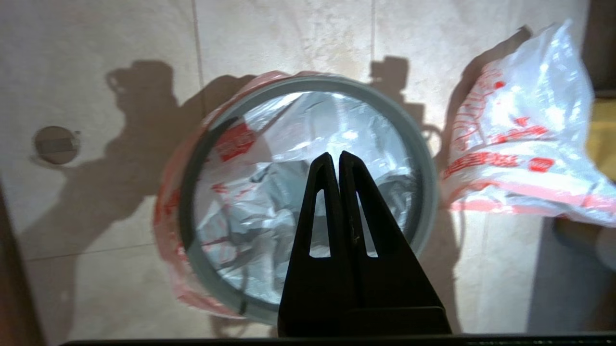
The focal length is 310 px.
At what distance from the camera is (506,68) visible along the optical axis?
20.90 inches

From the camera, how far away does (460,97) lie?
2.048ft

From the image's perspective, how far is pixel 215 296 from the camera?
30.5 centimetres

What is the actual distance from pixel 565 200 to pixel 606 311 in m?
0.635

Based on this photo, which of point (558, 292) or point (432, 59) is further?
point (558, 292)

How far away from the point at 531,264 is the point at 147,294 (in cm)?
89.7

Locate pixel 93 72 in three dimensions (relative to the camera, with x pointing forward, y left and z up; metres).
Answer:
(0.493, 0.337, 0.170)

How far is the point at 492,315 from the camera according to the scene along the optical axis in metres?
0.787

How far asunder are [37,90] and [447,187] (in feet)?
2.376

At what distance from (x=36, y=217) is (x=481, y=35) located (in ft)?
2.857

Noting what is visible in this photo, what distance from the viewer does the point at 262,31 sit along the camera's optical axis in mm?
516

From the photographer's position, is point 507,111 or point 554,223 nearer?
point 507,111

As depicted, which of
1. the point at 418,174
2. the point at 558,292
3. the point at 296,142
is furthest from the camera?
the point at 558,292

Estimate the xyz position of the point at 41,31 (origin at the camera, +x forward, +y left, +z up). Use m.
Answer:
(0.469, 0.399, 0.224)

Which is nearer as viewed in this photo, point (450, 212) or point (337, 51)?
point (337, 51)

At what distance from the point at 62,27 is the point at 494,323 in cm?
111.0

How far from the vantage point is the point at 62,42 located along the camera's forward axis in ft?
1.567

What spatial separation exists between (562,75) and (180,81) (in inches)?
27.35

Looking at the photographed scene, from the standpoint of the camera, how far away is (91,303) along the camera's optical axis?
0.564 meters

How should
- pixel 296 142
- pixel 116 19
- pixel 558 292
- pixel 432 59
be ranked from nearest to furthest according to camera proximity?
pixel 296 142 → pixel 116 19 → pixel 432 59 → pixel 558 292

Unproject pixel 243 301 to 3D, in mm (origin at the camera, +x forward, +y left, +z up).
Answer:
(320, 63, -126)

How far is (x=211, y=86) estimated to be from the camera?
530 mm

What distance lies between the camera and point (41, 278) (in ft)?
1.758
